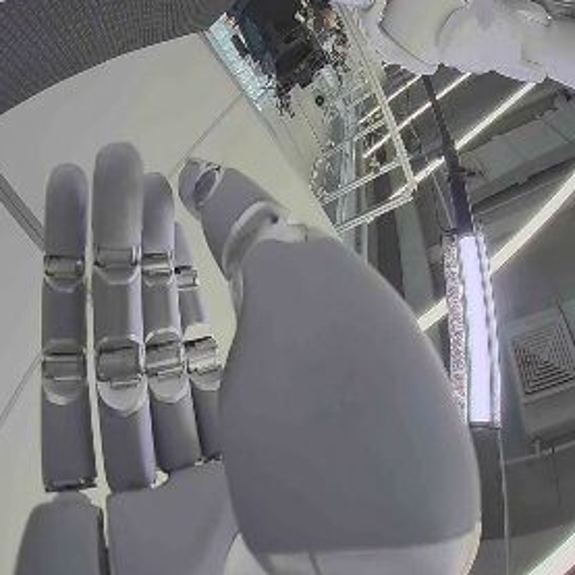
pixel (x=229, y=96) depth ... 128.8 centimeters
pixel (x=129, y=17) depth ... 29.4 centimeters
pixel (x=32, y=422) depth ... 74.9 centimeters
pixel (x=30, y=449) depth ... 72.9 centimeters
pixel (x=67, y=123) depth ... 80.5 centimeters
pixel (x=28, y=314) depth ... 73.9 centimeters
